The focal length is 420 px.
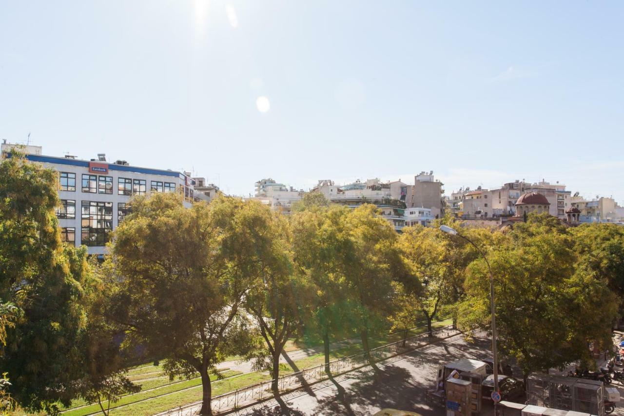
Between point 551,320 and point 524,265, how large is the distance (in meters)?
2.72

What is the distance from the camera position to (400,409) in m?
20.4

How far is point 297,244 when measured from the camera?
23.5 m

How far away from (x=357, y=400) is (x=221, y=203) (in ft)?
40.4

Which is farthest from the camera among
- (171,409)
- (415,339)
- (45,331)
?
(415,339)

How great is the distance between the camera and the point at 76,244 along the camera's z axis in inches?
1677

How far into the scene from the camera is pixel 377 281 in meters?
24.9

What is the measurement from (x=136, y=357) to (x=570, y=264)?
21137 mm

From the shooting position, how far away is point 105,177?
45.7 m

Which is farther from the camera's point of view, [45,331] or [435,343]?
[435,343]

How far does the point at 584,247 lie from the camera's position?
135ft

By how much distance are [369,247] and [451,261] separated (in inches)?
458

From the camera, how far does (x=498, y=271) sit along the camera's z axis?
68.7 ft

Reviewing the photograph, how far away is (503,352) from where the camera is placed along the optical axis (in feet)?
69.2

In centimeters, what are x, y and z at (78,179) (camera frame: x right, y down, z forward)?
(-2434, -300, 4388)

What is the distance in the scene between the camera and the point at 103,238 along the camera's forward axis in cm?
4503

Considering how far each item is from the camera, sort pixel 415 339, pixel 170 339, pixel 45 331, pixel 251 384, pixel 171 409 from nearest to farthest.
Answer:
pixel 45 331 → pixel 170 339 → pixel 171 409 → pixel 251 384 → pixel 415 339

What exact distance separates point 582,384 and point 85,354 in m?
21.1

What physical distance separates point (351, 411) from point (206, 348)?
25.2 ft

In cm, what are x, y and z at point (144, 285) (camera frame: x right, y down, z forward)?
(-688, 315, 1722)

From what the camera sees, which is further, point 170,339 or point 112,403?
point 112,403

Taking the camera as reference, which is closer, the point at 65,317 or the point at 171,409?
the point at 65,317

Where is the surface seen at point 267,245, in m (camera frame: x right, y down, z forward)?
(-1.99, 1.69, 18.97)
